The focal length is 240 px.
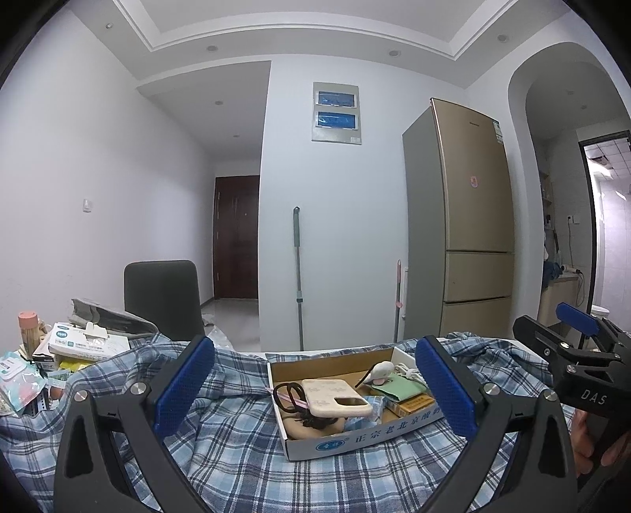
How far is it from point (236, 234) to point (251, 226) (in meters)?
0.30

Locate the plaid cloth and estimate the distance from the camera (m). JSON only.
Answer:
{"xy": [245, 454], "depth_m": 0.203}

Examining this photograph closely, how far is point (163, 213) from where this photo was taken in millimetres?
2258

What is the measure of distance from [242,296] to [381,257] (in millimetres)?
3114

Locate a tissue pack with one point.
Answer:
(87, 343)

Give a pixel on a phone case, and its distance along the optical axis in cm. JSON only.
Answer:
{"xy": [335, 397], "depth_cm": 27.3}

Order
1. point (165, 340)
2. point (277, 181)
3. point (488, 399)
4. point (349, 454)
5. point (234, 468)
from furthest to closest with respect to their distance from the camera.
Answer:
point (277, 181), point (165, 340), point (349, 454), point (234, 468), point (488, 399)

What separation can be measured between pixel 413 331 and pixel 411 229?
643mm

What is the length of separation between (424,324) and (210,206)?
3.78m

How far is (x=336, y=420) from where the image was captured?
255 mm

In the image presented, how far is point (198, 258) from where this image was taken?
3358mm

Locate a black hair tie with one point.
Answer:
[290, 397]

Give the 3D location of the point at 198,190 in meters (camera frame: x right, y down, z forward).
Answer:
(-1.760, -1.154, 3.236)

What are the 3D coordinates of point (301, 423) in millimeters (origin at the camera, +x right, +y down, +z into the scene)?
(-17, 191, 251)

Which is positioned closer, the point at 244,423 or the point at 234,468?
the point at 234,468

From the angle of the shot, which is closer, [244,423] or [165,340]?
[244,423]

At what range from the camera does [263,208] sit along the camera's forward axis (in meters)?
1.43

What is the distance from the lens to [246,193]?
3941 mm

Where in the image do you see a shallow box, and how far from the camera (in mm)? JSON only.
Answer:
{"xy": [335, 444], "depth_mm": 207}

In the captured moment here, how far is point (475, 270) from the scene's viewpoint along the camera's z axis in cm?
103.0

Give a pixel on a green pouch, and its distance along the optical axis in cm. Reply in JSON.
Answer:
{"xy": [398, 389], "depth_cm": 30.1}

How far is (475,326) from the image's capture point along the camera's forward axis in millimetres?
1051

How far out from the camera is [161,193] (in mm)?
2188
